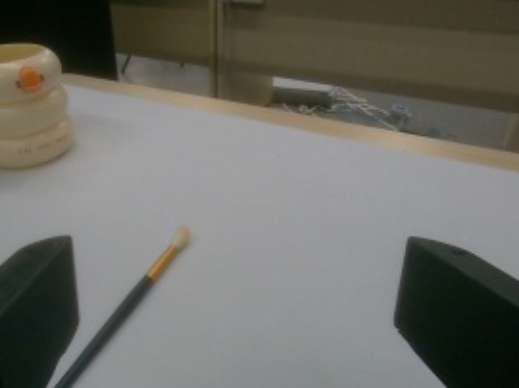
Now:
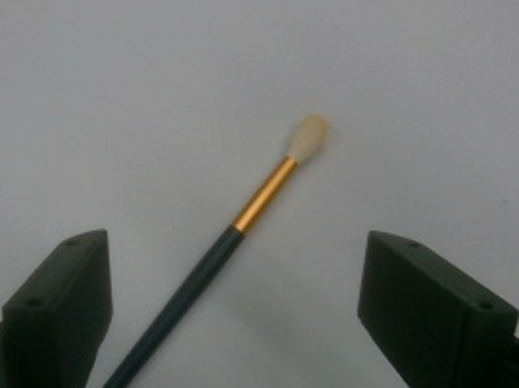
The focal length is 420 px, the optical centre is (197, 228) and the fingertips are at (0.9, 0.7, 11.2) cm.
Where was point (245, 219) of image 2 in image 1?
[152, 271]
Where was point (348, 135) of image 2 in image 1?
[204, 236]
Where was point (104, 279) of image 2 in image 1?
[68, 285]
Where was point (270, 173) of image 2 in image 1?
[163, 251]
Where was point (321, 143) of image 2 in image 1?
[187, 240]
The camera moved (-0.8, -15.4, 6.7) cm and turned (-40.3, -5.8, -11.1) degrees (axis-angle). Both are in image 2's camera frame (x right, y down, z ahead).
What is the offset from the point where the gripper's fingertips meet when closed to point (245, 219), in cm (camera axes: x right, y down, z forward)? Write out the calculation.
Same point in image 1: (152, 271)
Lens distortion: small
Without the rotation = (152, 271) rotated by (40.3, 5.8, 11.1) degrees = (216, -65)
Disparity in y = -65 - 219 = -284 px
Pixels from centre = -65 - 228 = -293 px
Depth = (focal length * move down - pixels from centre * move ahead) / disparity = (420 * (-15.4) - (-293) * 6.7) / (-284) = (-6468 - (-1963.1)) / (-284) = -4504.9 / (-284) = 15.9 cm
Right of the camera = (x - centre x) * depth / focal length = (245 - 197) * 15.9 / 420 = 1.8 cm
Down from the camera = (y - centre y) * depth / focal length = (219 - 228) * 15.9 / 420 = -0.3 cm
Offset = (right, down, depth) - fingertips = (1.8, -0.3, 15.9) - (0.9, 0.7, 11.2) = (0.9, -1.0, 4.7) cm
Between the fingers? no
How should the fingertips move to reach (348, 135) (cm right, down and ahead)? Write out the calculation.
Same point in image 1: (204, 236)
Lens distortion: small
Without the rotation = (204, 236) rotated by (40.3, 5.8, 11.1) degrees = (290, -107)
Disparity in y = -107 - 135 = -242 px
Pixels from centre = -107 - 228 = -335 px
Depth = (focal length * move down - pixels from centre * move ahead) / disparity = (420 * (-15.4) - (-335) * 6.7) / (-242) = (-6468 - (-2244.5)) / (-242) = -4223.5 / (-242) = 17.5 cm
Right of the camera = (x - centre x) * depth / focal length = (348 - 197) * 17.5 / 420 = 6.3 cm
Down from the camera = (y - centre y) * depth / focal length = (135 - 228) * 17.5 / 420 = -3.9 cm
Offset = (right, down, depth) - fingertips = (6.3, -3.9, 17.5) - (0.9, 0.7, 11.2) = (5.4, -4.6, 6.3) cm
Between the fingers? no
